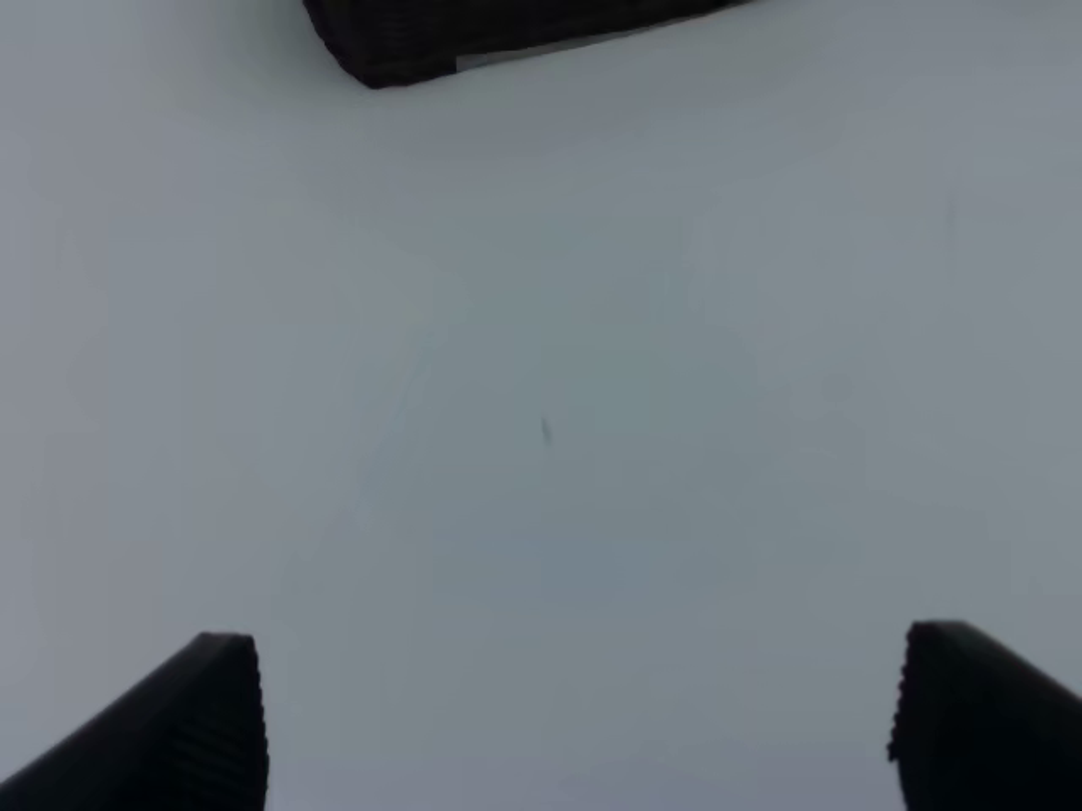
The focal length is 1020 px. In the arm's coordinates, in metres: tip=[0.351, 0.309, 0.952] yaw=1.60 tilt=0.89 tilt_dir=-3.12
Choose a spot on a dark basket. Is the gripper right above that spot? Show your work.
Dark basket: pixel (475, 26)
Where the gripper would land: below the image
Offset right in the image: about -0.033 m
Offset up in the image: about 0.351 m
Image right, in the arm's axes = (cos(yaw), sin(yaw)) = (cos(1.60), sin(1.60)) = (-0.029, 1.000)
Image up, in the arm's axes = (-sin(yaw), cos(yaw)) = (-1.000, -0.029)
Move = offset right * image right + offset up * image up = -0.033 * (-0.029, 1.000) + 0.351 * (-1.000, -0.029) = (-0.350, -0.043) m
Goal = tip + move = (0.351, 0.309) + (-0.350, -0.043) = (0.001, 0.266) m
Length of the move = sqrt((-0.350)^2 + (-0.043)^2) = 0.353 m
Lined up (within 0.02 m)? 0.353 >= 0.02, so no
